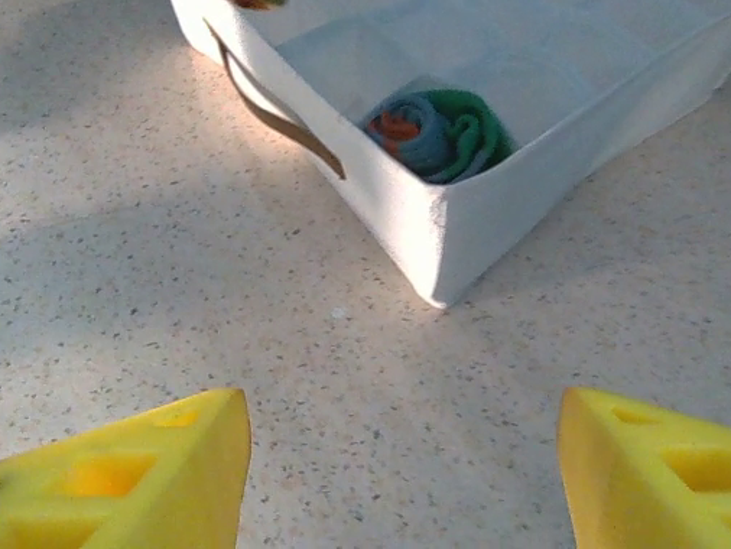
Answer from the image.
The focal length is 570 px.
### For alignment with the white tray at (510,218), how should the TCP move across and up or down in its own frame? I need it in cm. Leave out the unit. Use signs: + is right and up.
[5.9, -6.9]

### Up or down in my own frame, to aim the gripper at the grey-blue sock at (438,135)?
down

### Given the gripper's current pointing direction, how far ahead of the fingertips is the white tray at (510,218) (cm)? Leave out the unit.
20.5

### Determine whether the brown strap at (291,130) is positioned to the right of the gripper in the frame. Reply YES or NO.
NO

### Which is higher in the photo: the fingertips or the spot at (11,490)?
the fingertips

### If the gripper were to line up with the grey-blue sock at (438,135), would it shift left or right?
right

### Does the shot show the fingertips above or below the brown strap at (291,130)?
below

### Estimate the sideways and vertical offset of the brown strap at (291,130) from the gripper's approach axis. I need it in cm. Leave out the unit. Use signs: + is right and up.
[-6.8, -4.0]

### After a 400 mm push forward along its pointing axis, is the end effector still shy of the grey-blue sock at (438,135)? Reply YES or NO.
NO

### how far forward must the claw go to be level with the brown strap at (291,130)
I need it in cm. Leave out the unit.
26.8

